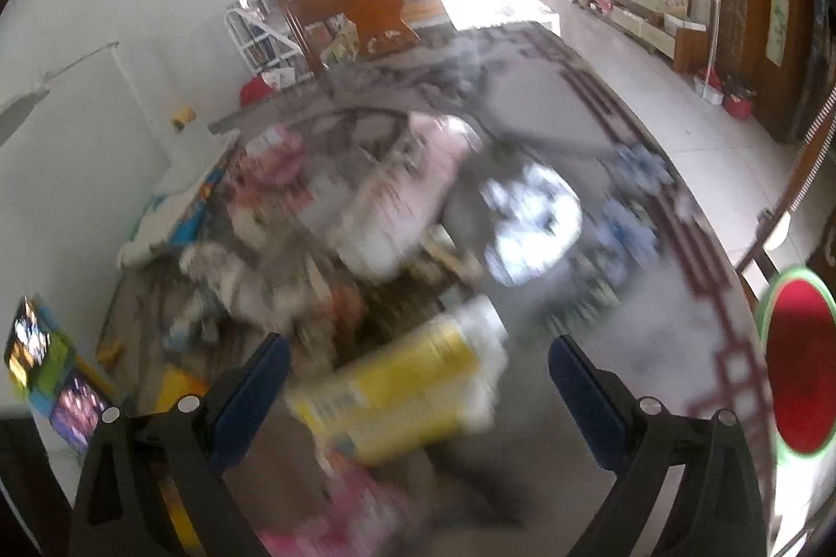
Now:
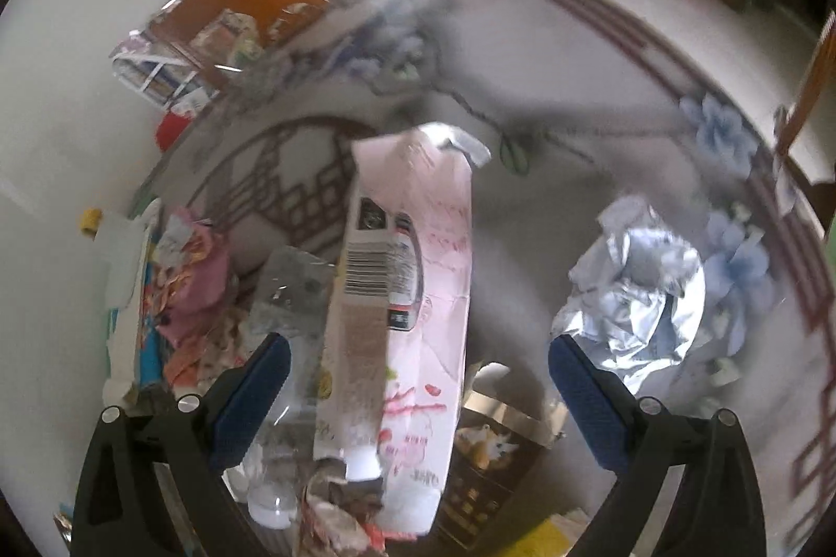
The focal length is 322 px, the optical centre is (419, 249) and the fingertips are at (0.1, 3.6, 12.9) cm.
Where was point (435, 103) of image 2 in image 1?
[464, 118]
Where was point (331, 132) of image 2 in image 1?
[394, 120]
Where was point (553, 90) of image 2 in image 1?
[536, 126]
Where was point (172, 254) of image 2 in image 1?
[261, 148]
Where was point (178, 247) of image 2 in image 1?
[267, 145]
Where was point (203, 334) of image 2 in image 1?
[266, 194]
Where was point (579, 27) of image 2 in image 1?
[573, 96]
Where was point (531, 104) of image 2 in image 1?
[519, 131]
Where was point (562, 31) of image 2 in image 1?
[560, 96]
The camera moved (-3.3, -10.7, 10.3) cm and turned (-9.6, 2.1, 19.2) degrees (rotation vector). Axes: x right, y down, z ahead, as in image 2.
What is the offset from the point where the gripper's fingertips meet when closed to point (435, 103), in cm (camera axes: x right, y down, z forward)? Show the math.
Match in image 1: (464, 118)
Lens distortion: too large to triangulate
Estimated depth ≈ 21.8 cm
Right of the camera ≈ 1.2 cm
Down from the camera ≈ -10.6 cm
From the fingertips = (right, down, depth) - fingertips = (1.2, -10.6, 21.8) - (0.1, 3.6, 12.9) = (1.1, -14.2, 8.9) cm
Between the fingers? no
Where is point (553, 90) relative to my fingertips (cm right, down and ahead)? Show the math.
Match in image 1: (536, 126)
Lens distortion: too large to triangulate
Estimated depth ≈ 18.3 cm
Right of the camera ≈ 9.0 cm
Down from the camera ≈ -10.6 cm
From the fingertips = (right, down, depth) - fingertips = (9.0, -10.6, 18.3) - (0.1, 3.6, 12.9) = (8.9, -14.2, 5.4) cm
Between the fingers? no
